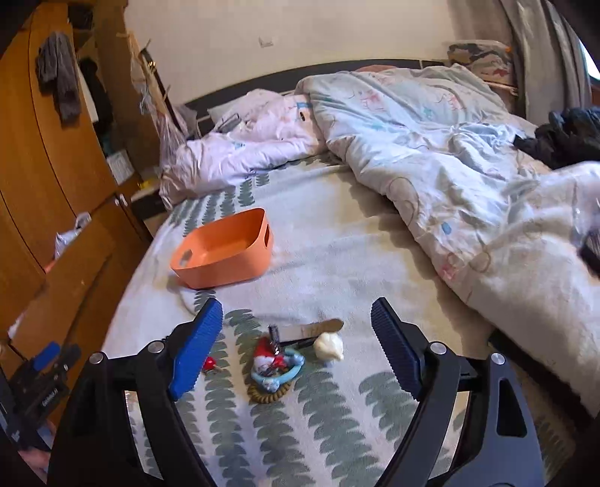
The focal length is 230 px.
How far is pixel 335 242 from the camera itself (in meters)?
0.411

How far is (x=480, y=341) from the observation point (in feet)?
0.666

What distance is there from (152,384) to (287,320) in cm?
26.6

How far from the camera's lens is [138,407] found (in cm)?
22.4

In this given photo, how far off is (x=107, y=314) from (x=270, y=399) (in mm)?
1124

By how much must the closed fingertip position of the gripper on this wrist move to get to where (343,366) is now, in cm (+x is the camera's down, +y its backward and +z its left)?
(10.7, -10.4, -5.3)

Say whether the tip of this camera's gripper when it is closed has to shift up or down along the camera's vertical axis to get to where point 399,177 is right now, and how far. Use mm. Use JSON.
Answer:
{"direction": "up", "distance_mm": 154}

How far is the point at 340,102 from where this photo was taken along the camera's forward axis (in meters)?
0.820

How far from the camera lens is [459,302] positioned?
0.254 meters

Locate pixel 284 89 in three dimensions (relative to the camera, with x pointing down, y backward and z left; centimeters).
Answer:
(-99.3, -129.5, 7.7)

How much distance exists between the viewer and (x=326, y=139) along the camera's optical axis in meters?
0.787

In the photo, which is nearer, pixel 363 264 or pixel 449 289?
pixel 449 289

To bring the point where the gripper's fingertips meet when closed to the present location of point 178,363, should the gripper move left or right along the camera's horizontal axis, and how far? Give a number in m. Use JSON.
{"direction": "left", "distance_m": 0.043}

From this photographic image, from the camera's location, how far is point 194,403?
234mm

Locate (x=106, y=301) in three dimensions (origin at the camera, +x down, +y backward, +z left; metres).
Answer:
(0.308, -0.852, 0.959)

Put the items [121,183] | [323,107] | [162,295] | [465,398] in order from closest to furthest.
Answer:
[465,398]
[162,295]
[323,107]
[121,183]

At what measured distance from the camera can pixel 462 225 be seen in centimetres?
28.5

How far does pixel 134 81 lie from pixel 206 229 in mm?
1207

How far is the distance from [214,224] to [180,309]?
7.72 inches

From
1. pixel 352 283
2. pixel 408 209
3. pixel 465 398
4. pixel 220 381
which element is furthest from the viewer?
pixel 408 209

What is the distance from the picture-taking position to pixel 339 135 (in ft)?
2.401

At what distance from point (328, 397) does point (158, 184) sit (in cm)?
155.4

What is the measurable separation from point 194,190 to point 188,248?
1.397ft

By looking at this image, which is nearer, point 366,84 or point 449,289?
point 449,289

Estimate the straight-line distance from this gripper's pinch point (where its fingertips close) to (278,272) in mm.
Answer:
273

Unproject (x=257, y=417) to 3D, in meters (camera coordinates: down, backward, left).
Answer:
(0.202, -0.206, 0.045)
